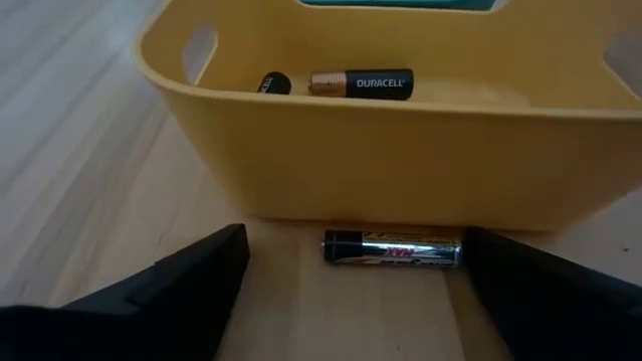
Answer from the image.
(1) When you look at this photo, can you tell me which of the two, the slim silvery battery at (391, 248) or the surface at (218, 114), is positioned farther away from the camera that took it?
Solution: The slim silvery battery at (391, 248) is farther.
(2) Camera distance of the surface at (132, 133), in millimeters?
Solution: Its depth is about 131 mm.
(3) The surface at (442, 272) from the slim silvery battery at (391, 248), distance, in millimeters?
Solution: I get 18 mm.
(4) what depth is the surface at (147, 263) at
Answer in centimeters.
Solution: 9.6 cm from the camera.
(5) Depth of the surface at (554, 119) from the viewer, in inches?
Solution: I'd estimate 2.4 in.
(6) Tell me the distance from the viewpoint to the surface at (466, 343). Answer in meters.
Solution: About 0.086 m from the camera.
